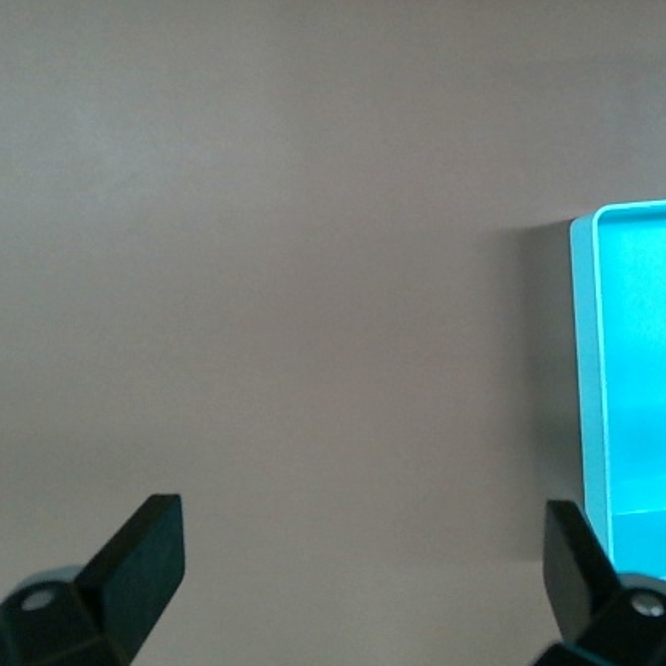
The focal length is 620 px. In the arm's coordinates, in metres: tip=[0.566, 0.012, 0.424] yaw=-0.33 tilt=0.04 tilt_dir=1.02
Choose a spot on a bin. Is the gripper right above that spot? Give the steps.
Bin: pixel (585, 362)
Going straight down, the gripper lands at: (390, 315)
Gap right in the image ≈ 0.176 m
Gap up in the image ≈ -0.040 m
Image right, in the arm's axes = (cos(yaw), sin(yaw)) = (cos(-0.33), sin(-0.33)) = (0.946, -0.324)
Image up, in the arm's axes = (-sin(yaw), cos(yaw)) = (0.324, 0.946)
Move = gap right * image right + gap up * image up = 0.176 * (0.946, -0.324) + (-0.040) * (0.324, 0.946) = (0.154, -0.095) m
Goal = tip + move = (0.566, 0.012) + (0.154, -0.095) = (0.720, -0.083) m
Distance to move = sqrt(0.154^2 + (-0.095)^2) = 0.181 m
Lined up (within 0.02 m)? 0.181 >= 0.02, so no
